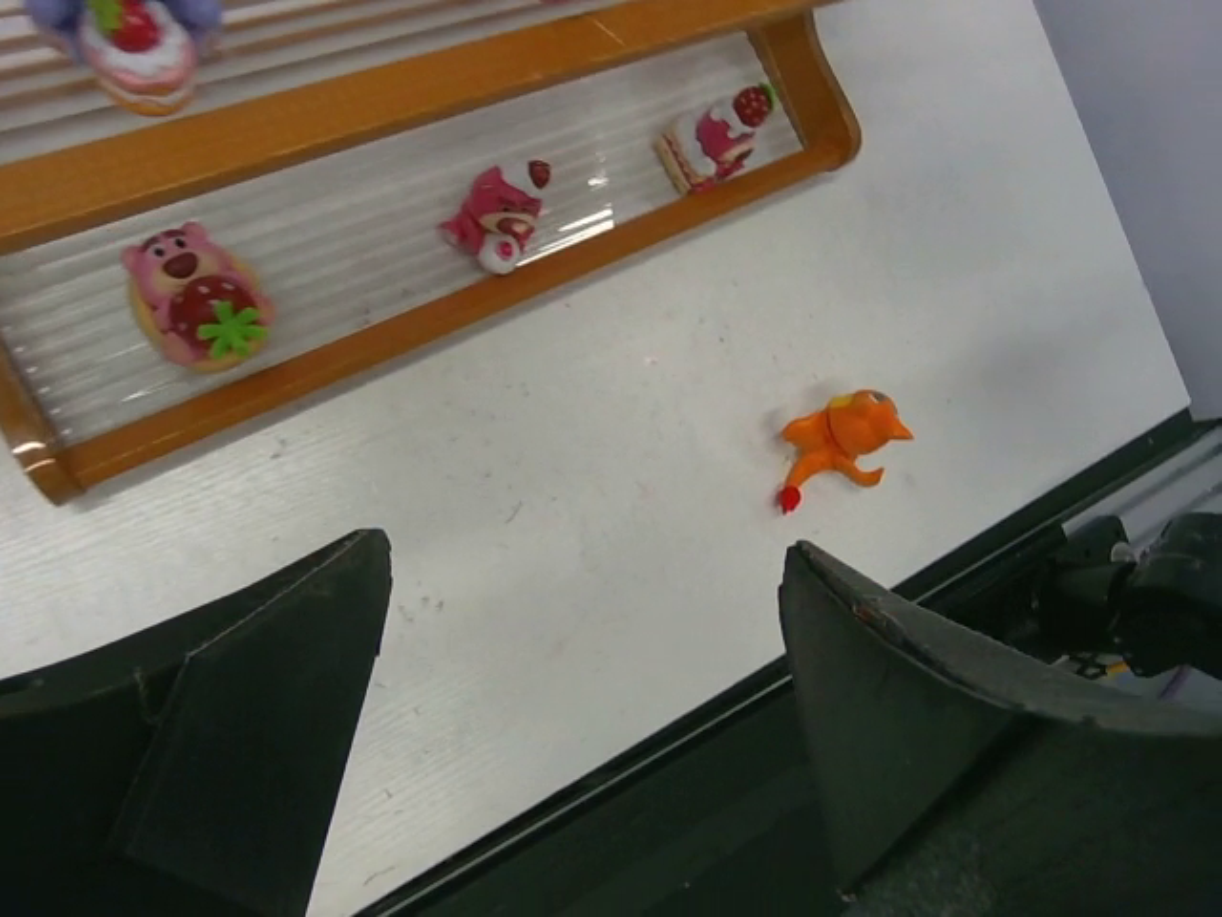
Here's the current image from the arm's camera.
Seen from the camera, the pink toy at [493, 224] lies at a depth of 37.0 cm.
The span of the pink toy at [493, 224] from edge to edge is 3.5 cm.
